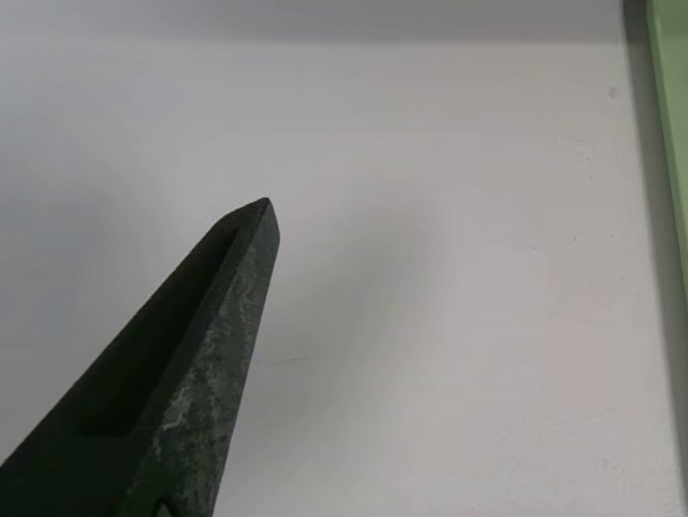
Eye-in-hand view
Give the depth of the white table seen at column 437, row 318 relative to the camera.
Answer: It's roughly 25.4 centimetres from the lens.
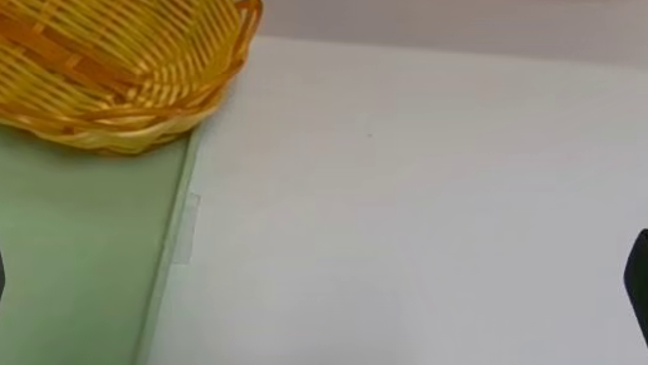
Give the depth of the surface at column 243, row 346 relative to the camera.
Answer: It's roughly 29.0 centimetres from the lens.
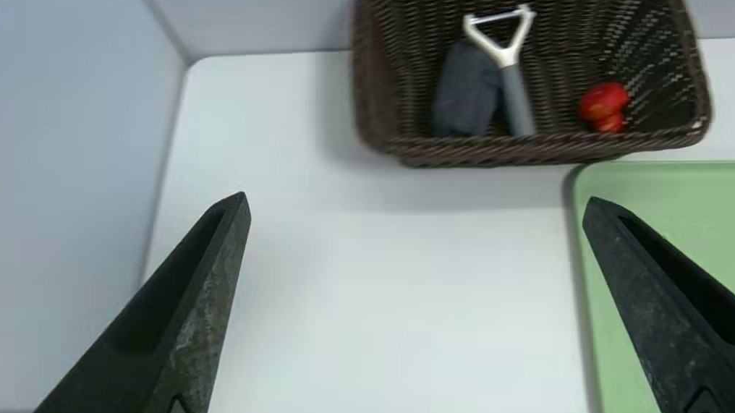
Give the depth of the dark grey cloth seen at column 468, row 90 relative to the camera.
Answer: It's roughly 44.0 centimetres from the lens.
